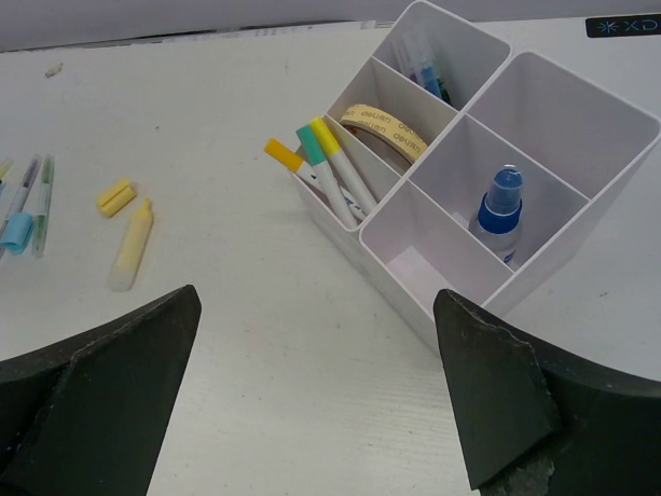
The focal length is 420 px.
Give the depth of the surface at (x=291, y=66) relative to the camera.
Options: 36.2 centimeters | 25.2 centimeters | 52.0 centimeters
52.0 centimeters
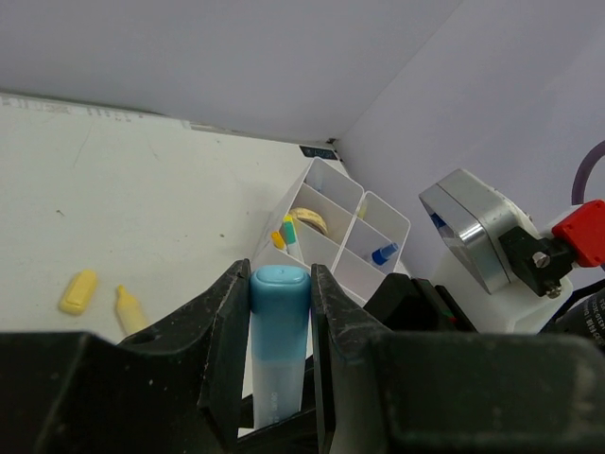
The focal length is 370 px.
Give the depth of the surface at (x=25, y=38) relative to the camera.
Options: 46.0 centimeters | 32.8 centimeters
46.0 centimeters
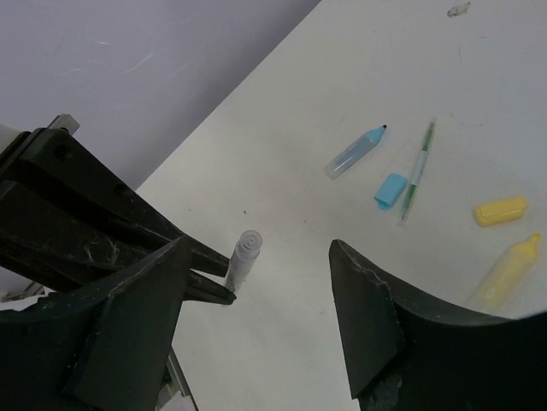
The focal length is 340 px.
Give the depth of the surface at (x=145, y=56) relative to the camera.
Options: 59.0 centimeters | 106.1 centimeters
59.0 centimeters
